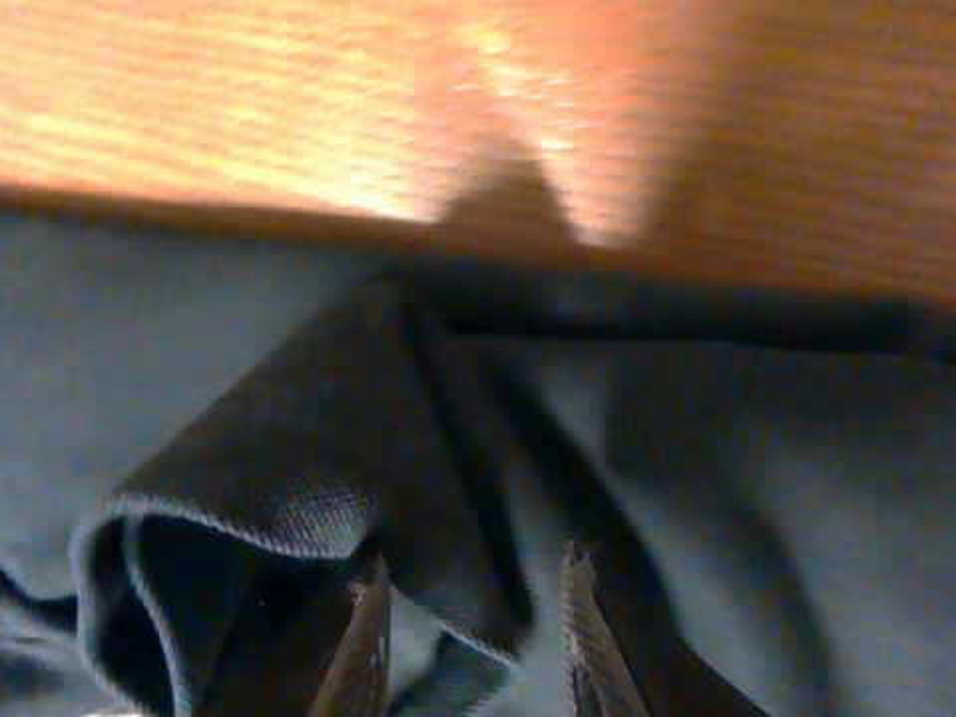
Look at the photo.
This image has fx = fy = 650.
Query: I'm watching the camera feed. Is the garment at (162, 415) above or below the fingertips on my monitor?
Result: above
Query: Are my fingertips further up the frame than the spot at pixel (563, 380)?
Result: no
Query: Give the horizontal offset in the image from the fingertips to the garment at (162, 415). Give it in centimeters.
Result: 6.8 cm to the left
